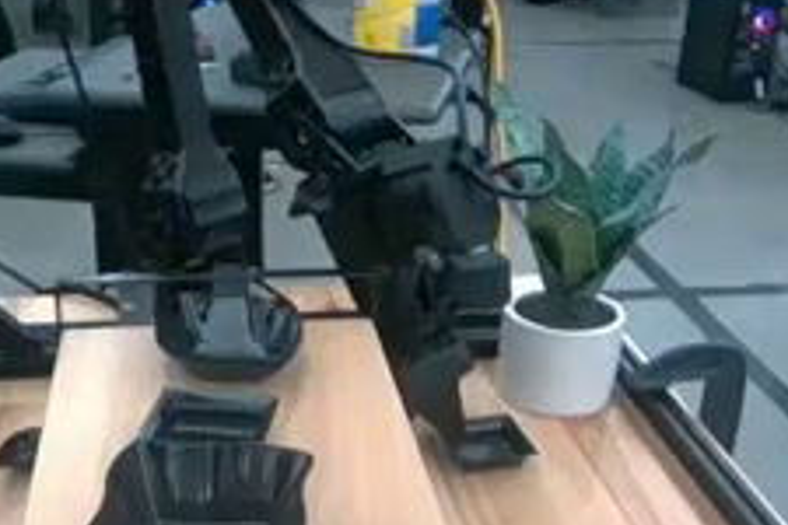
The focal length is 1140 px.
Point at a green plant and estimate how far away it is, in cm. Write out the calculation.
Pixel: (604, 204)
Edge pixels: (560, 328), (601, 140)
Size in the image = sqrt((601 - 560)^2 + (328 - 140)^2) = 192 px
Actual size ≈ 14.9 cm
Distance from the camera = focal length * actual size / size in the image = 1140 * 14.9 / 192 = 88.5 cm
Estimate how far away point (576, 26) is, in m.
5.932
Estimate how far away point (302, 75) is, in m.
0.776
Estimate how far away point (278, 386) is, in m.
0.640
